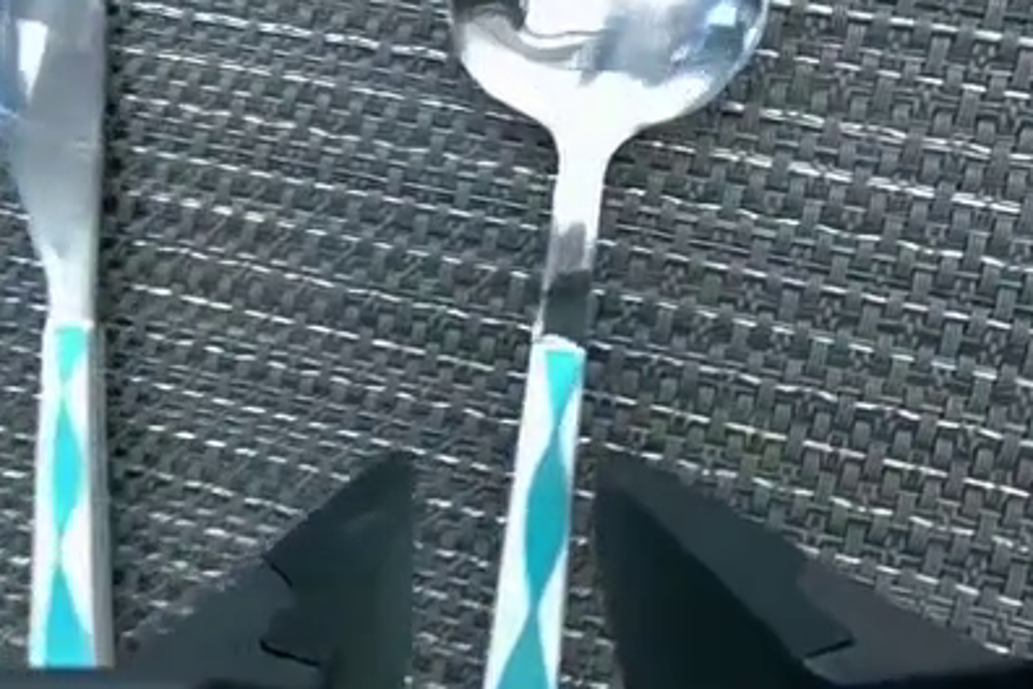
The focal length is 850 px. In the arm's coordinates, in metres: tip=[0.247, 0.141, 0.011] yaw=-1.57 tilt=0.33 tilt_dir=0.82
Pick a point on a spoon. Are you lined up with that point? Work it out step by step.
Spoon: at (551, 275)
Where the gripper would land: (546, 462)
Offset right in the picture ~ 0.000 m
Offset up in the picture ~ 0.027 m
Picture right, in the arm's axes = (cos(yaw), sin(yaw)) = (cos(-1.57), sin(-1.57)) = (0.001, -1.000)
Picture up, in the arm's axes = (-sin(yaw), cos(yaw)) = (1.000, 0.001)
Move = offset right * picture right + offset up * picture up = 0.000 * (0.001, -1.000) + 0.027 * (1.000, 0.001) = (0.027, 0.000) m
Goal = tip + move = (0.247, 0.141) + (0.027, 0.000) = (0.274, 0.141) m
Distance to move = sqrt(0.027**2 + 0.000**2) = 0.027 m
Lined up (within 0.02 m)? 0.027 >= 0.02, so no
